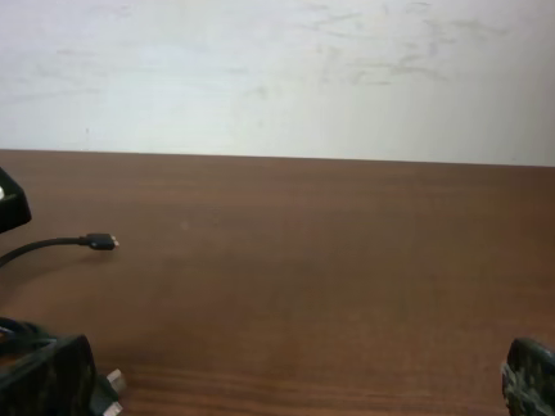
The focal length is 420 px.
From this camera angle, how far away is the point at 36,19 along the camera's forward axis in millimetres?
570

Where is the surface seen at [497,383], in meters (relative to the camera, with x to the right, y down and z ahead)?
(0.153, 0.122, 0.278)

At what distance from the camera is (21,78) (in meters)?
0.612

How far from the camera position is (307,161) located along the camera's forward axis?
2.020 ft

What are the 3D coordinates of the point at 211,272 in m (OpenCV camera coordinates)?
(-0.061, 0.061, 0.393)

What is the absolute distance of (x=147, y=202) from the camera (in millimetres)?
513

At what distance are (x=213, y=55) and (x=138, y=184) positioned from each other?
0.653 feet

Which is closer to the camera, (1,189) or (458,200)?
(1,189)

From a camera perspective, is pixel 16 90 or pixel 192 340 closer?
pixel 192 340

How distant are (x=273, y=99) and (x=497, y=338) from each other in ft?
1.355

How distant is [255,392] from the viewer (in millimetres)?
280

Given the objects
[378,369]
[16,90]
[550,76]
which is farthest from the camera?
[16,90]

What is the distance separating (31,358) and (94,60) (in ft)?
1.952

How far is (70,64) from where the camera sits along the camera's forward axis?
0.595 metres

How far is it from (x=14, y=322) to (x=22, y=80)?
41.8cm

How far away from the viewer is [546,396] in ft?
0.252

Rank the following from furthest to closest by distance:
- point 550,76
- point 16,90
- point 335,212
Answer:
point 16,90
point 550,76
point 335,212

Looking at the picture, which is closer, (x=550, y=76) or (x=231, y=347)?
(x=231, y=347)

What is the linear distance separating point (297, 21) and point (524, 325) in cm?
43.2

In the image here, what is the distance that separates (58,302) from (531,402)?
37.0 cm

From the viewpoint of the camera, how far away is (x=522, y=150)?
1.916 ft

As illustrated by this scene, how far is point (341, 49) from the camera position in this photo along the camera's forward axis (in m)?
0.545

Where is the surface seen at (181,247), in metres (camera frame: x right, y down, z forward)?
(-0.097, 0.040, 0.430)
